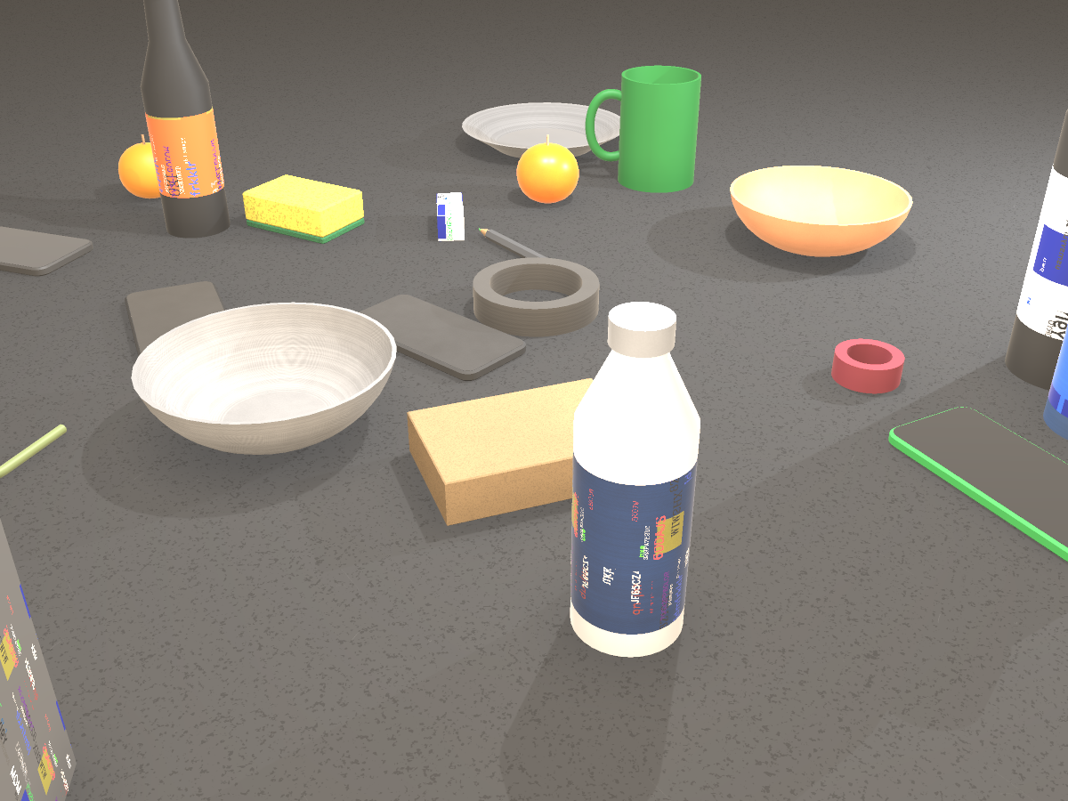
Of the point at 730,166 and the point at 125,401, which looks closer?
the point at 125,401

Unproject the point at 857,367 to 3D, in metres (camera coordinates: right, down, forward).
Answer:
(0.229, -0.024, 0.760)

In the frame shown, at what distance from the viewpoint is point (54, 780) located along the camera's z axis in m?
0.452

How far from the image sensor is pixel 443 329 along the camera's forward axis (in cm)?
83.7

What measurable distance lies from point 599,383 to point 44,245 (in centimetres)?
70.8

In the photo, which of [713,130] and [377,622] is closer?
[377,622]

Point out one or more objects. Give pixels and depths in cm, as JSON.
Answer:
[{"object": "bottle", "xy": [633, 489], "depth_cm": 48.7}]

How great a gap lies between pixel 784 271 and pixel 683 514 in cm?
50.1

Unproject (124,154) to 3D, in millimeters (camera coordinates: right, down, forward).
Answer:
(-417, -251, 1095)

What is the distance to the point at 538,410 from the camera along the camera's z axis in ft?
2.251

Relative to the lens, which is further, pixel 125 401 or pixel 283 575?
pixel 125 401

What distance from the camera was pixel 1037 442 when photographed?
709 mm

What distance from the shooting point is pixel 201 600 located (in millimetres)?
575

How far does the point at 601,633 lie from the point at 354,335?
1.067 ft

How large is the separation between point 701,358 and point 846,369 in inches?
4.22

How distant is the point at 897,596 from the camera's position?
0.577 meters

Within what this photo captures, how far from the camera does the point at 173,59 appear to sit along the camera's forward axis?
3.126ft

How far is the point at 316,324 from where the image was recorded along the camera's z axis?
0.779 m
